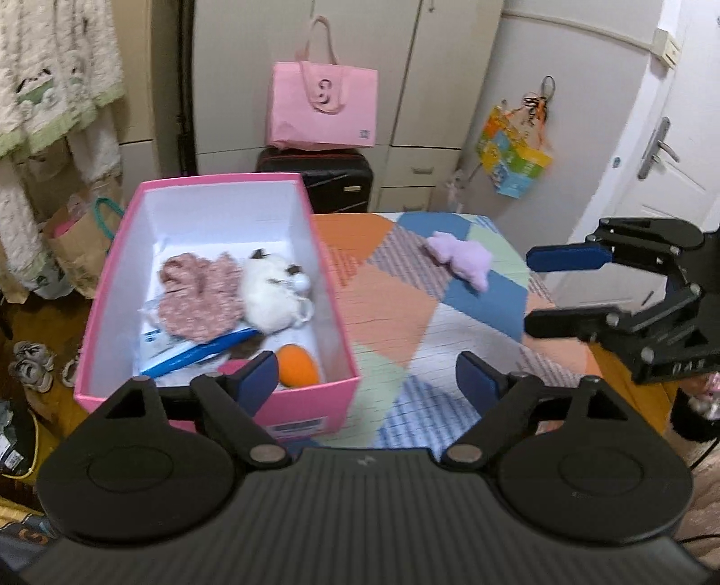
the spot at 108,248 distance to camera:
82.0 cm
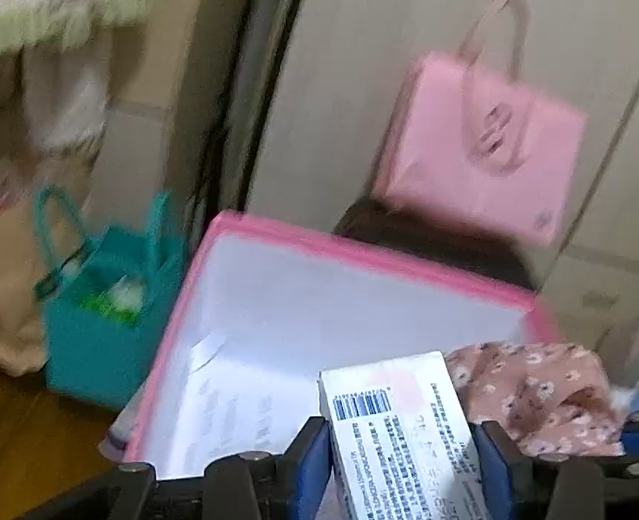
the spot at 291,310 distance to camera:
33.8 cm
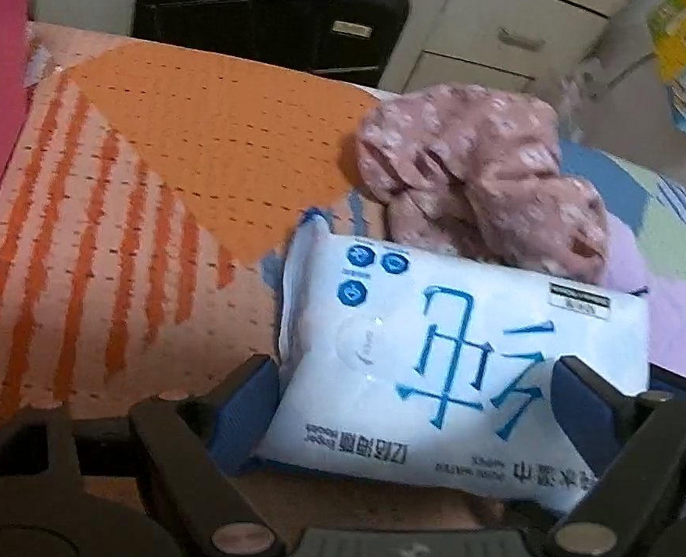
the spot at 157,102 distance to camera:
22.5 cm
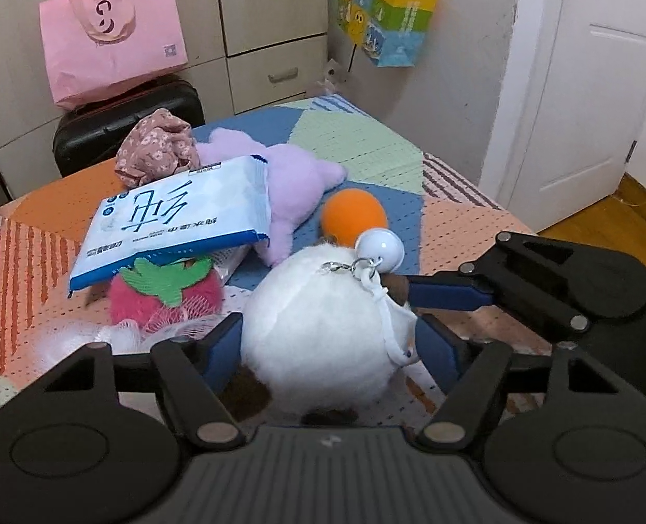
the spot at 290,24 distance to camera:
96.9 cm
